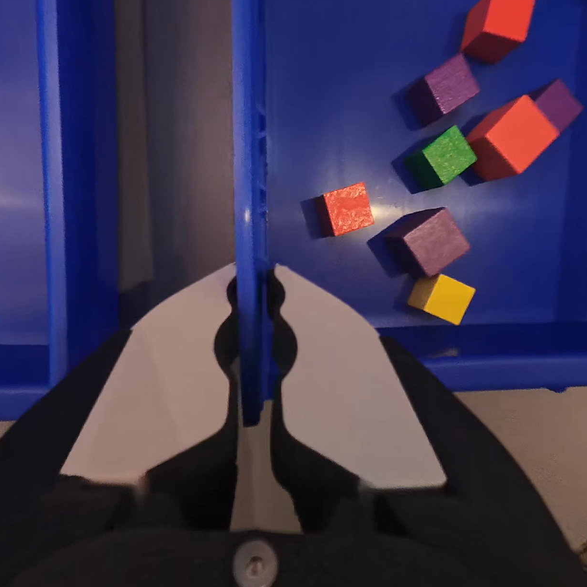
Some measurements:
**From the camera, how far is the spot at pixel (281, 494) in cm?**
22.2

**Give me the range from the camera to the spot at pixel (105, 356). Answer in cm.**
8.3

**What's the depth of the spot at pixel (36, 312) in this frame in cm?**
18.6

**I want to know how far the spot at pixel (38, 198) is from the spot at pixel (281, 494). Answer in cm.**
20.7

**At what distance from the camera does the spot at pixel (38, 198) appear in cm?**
18.3

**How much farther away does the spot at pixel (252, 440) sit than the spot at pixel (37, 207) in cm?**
3.2

